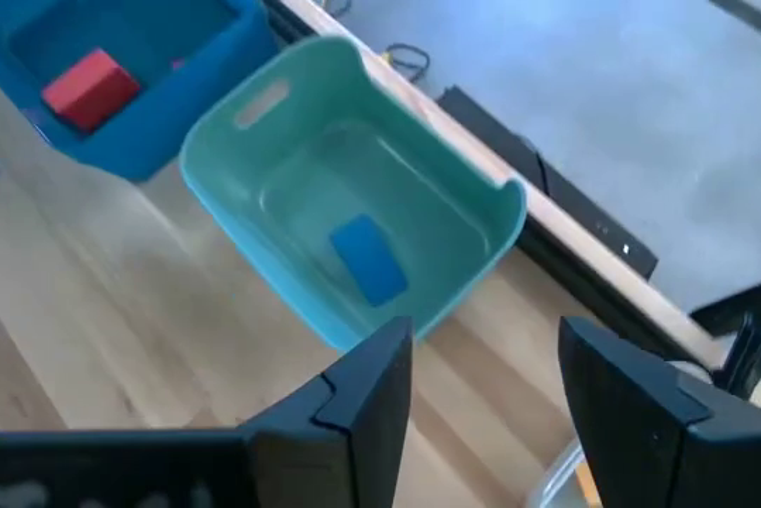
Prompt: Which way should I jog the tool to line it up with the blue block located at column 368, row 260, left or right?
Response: Left, no doubt.

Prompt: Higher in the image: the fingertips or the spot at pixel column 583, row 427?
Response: The fingertips are higher in the image.

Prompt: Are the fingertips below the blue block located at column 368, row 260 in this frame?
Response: Yes.

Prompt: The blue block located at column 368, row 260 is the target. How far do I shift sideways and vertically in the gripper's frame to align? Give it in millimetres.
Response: You'd move 68 mm to the left and 67 mm down.

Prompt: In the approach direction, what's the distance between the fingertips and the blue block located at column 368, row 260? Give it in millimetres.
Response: 221 mm.

